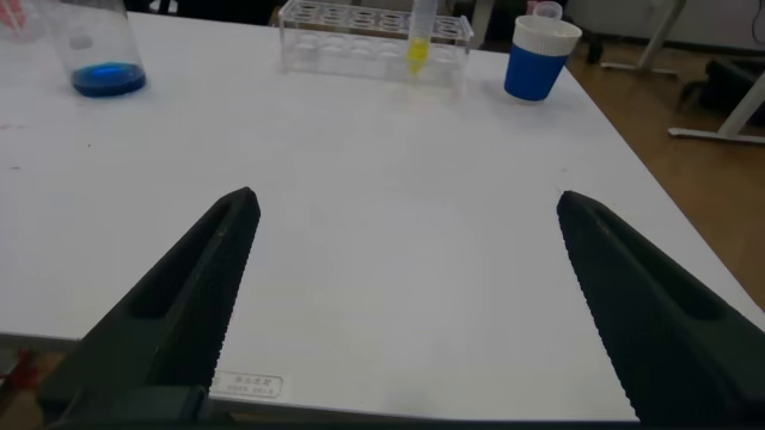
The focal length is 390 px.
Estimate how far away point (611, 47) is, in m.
3.119
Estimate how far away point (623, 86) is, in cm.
248.4
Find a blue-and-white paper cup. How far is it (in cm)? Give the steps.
Location: (545, 36)
Opposite edges: (511, 54), (565, 64)
Size in pixels = sqrt((565 - 511)**2 + (64 - 54)**2) = 55 px
Physical size ~ 6.5 cm
Depth = focal length * physical size / size in pixels = 390 * 6.5 / 55 = 46.1 cm
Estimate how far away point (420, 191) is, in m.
0.356
